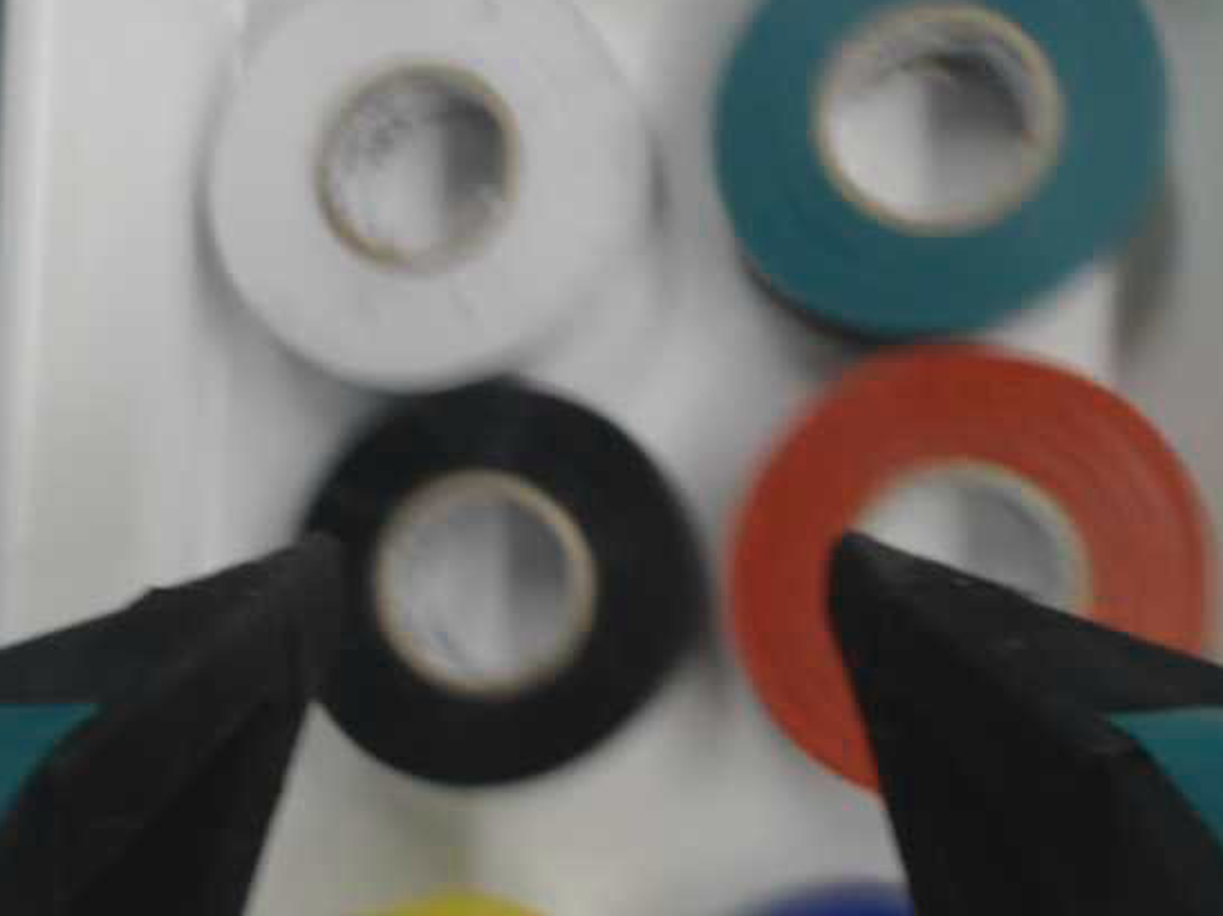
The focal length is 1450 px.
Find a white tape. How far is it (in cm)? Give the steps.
Location: (428, 178)
Edges: (211, 188), (650, 188)
Apparent size = 650 - 211 = 439 px
Physical size ≈ 8.3 cm
Depth = focal length · physical size / apparent size = 1450 · 8.3 / 439 = 27.4 cm
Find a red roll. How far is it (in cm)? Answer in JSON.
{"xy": [979, 556], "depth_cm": 24.6}
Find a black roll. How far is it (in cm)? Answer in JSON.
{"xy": [500, 583], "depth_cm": 26.1}
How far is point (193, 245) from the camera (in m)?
0.275
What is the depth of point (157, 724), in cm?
11.5
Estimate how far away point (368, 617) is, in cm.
24.5
